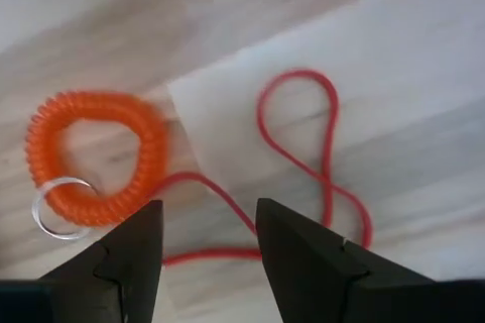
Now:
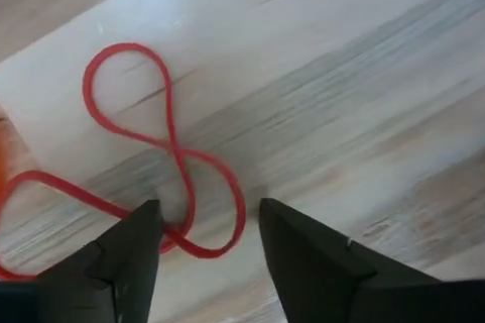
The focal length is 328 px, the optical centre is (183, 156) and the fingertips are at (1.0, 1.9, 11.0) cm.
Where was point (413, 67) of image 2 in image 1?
out of view
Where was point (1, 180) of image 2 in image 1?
[164, 174]
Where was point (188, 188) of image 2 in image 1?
[325, 207]
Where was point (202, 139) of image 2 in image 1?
[349, 163]
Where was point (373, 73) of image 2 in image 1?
out of view
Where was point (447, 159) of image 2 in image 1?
out of view
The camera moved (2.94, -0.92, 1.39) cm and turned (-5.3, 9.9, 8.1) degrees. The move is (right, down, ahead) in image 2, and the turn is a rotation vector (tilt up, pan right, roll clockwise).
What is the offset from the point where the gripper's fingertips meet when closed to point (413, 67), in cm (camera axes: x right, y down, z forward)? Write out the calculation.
Same point in image 1: out of view, so can't triangulate
Estimated depth ≈ 9.7 cm
Right of the camera = (x − centre x) × depth ÷ focal length = (413 − 183) × 9.7 ÷ 328 = 6.8 cm
Down from the camera = (y − centre y) × depth ÷ focal length = (67 − 156) × 9.7 ÷ 328 = -2.6 cm
Offset = (right, down, depth) − fingertips = (6.8, -2.6, 9.7) − (1.0, 1.9, 11.0) = (5.8, -4.5, -1.3) cm
Would closing now pinch that exact spot? no
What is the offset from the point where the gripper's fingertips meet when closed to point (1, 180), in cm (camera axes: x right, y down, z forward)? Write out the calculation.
Same point in image 1: (164, 174)
Lens distortion: small
Without the rotation = (164, 174) rotated by (5.3, -9.9, -8.1) degrees = (107, 150)
Parallax in x = 107 − 1 = 106 px
Pixels from centre = 107 − 183 = -76 px
Depth = (focal length × move right − pixels from centre × move ahead) ÷ parallax = (328 × 2.94 − (-76) × 1.39) ÷ 106 = (964.32 − (-105.64)) ÷ 106 = 1069.96 ÷ 106 = 10.1 cm
Right of the camera = (x − centre x) × depth ÷ focal length = (1 − 183) × 10.1 ÷ 328 = -5.6 cm
Down from the camera = (y − centre y) × depth ÷ focal length = (180 − 156) × 10.1 ÷ 328 = 0.7 cm
Offset = (right, down, depth) − fingertips = (-5.6, 0.7, 10.1) − (1.0, 1.9, 11.0) = (-6.6, -1.2, -0.9) cm
Would closing now pinch that exact spot? no
